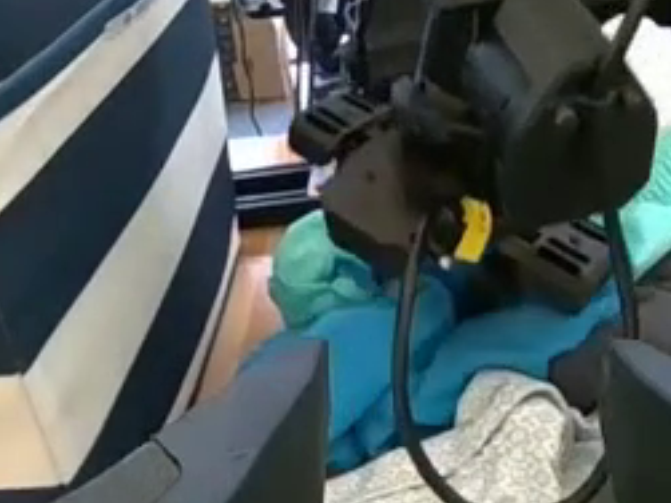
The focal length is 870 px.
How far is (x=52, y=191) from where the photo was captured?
338 mm

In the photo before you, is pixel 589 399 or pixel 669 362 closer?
pixel 669 362

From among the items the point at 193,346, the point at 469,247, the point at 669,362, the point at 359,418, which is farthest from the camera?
the point at 193,346

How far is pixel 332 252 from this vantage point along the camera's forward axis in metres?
0.442

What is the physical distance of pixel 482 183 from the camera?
1.242 ft

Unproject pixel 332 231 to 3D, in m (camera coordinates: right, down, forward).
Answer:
(-0.001, -0.009, 0.393)

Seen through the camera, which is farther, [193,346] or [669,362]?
[193,346]

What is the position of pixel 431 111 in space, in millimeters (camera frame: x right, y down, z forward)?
(43, -62, 382)

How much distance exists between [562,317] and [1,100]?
0.886 ft

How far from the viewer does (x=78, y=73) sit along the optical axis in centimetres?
35.3

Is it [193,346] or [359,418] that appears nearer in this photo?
[359,418]

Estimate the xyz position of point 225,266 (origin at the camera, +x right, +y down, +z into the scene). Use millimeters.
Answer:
(-78, 10, 627)

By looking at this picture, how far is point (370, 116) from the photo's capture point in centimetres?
44.4

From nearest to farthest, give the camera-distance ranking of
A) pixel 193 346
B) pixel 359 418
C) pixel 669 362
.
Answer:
pixel 669 362
pixel 359 418
pixel 193 346

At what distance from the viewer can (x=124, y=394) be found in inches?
16.73

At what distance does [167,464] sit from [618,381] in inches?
2.06

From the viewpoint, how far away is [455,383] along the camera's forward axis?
1.421ft

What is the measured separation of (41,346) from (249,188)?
0.425 m

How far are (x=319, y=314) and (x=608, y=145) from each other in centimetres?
18.7

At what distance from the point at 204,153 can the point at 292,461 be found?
0.483 m

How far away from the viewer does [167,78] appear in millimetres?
469

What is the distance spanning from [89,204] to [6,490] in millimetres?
127

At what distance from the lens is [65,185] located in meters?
0.348
